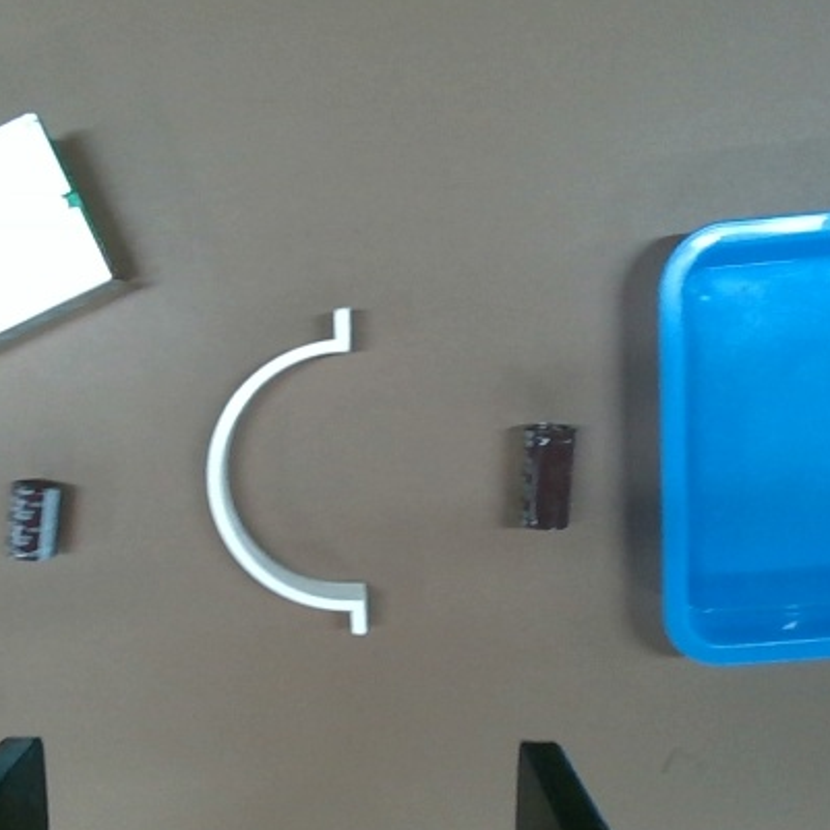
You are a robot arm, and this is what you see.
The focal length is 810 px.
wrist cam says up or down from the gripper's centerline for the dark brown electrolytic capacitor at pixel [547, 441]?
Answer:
up
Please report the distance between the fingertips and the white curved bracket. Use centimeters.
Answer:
33.9
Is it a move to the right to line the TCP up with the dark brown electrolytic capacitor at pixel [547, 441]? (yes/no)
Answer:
Yes.
